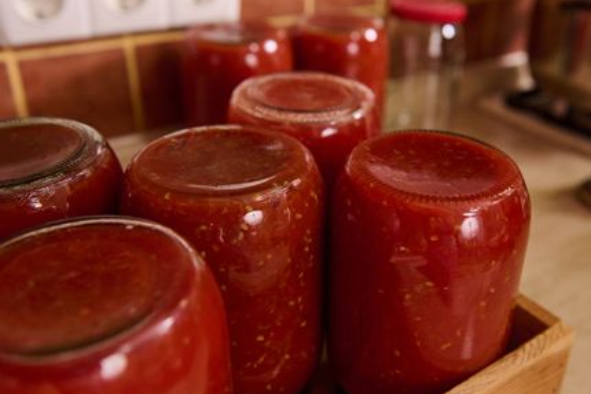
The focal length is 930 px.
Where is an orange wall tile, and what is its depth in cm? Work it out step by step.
Position in the image: (81, 89)
Opposite edges: (22, 74), (131, 103)
Span in the image = √((131 − 22)² + (103 − 74)²) = 113 px
Actual span ≈ 9.3 cm
Distance from the camera = focal length × actual span / span in the image = 930 × 9.3 / 113 = 76.5 cm
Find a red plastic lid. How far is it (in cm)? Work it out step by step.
Position in the image: (428, 8)
Opposite edges: (389, 4), (466, 13)
Span in the image = √((466 − 389)² + (13 − 4)²) = 78 px
Actual span ≈ 7.2 cm
Distance from the camera = focal length × actual span / span in the image = 930 × 7.2 / 78 = 85.8 cm
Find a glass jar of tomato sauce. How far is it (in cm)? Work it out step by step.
Position in the image: (309, 113)
Opposite edges: (234, 91), (378, 132)
Span in the image = √((378 − 234)² + (132 − 91)²) = 150 px
Actual span ≈ 9.9 cm
Distance from the camera = focal length × actual span / span in the image = 930 × 9.9 / 150 = 61.4 cm
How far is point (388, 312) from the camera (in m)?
0.544
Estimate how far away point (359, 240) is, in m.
0.540
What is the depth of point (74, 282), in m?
0.465
